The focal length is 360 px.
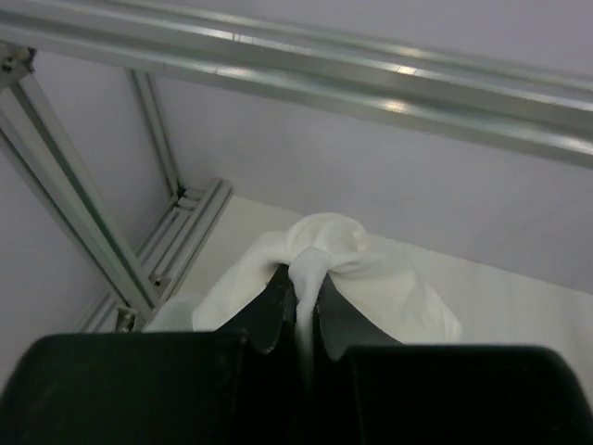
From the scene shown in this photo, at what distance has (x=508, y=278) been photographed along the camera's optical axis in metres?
0.688

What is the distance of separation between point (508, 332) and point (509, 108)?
576 millimetres

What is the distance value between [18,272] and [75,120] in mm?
217

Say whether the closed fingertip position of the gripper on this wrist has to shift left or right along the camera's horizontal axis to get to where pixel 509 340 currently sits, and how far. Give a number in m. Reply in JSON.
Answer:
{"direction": "right", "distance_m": 0.019}

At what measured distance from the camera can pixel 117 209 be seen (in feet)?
2.116

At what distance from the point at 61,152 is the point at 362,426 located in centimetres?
37.4

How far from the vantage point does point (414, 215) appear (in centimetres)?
66.3

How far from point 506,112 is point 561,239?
558mm

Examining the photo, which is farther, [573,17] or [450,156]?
[450,156]

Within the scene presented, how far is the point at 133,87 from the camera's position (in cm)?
59.4

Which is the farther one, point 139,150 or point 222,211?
point 222,211

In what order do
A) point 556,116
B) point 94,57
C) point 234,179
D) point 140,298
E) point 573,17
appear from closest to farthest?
1. point 556,116
2. point 94,57
3. point 573,17
4. point 140,298
5. point 234,179

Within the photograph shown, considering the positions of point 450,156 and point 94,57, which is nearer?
point 94,57

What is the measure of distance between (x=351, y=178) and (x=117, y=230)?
15.16 inches

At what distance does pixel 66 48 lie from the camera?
21.1 centimetres

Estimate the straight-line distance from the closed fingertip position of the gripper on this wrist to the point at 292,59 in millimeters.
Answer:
108

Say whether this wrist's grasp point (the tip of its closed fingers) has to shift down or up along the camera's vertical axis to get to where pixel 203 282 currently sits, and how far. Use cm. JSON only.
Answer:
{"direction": "down", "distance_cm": 8.8}

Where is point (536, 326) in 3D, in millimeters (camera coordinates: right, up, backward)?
(413, -182, -629)

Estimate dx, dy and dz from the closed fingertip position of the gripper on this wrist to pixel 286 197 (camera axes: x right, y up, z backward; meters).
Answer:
(-0.030, 0.070, -0.585)

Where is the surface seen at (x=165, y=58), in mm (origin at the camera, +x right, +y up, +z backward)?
(-76, 92, -201)

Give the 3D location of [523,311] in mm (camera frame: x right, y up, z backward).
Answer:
(402, -160, -646)

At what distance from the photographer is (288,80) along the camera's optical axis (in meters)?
0.190

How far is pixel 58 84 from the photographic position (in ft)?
1.500

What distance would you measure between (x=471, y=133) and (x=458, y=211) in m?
0.483

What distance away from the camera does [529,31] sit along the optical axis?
0.396m

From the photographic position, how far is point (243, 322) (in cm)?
8.5

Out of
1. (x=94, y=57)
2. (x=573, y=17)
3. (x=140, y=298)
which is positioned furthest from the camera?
(x=140, y=298)
